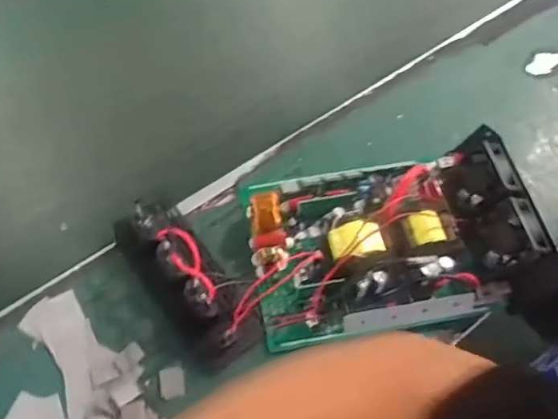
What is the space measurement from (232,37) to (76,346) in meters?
0.83

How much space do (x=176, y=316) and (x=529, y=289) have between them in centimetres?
85.1

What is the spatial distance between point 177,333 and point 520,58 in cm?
55.9

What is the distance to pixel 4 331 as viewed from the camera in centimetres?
51.5

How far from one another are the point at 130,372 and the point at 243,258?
0.15 m

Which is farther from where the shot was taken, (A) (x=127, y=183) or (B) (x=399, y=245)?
(A) (x=127, y=183)

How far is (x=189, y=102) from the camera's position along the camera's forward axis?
120.1cm

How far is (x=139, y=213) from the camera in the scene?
54.2 centimetres

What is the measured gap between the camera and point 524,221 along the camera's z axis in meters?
0.51

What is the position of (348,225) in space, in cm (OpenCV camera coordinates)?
(6.7, 1.6, 52.6)

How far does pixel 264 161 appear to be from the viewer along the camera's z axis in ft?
2.06

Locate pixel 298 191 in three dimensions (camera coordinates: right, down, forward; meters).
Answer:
(0.021, -0.020, 0.592)

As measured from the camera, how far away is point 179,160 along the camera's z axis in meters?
1.23

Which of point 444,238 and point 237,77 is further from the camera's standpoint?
point 237,77

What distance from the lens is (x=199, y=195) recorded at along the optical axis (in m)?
0.60

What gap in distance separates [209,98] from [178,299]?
747 mm

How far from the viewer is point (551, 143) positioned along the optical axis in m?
0.65

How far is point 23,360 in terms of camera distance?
0.50 m

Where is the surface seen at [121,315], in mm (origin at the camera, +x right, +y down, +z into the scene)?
(-154, 104, 530)

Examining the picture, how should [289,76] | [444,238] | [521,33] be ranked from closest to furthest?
[444,238]
[521,33]
[289,76]

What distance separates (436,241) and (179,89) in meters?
0.82

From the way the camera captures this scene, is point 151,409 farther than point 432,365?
Yes

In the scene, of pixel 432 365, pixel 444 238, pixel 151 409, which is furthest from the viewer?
pixel 444 238
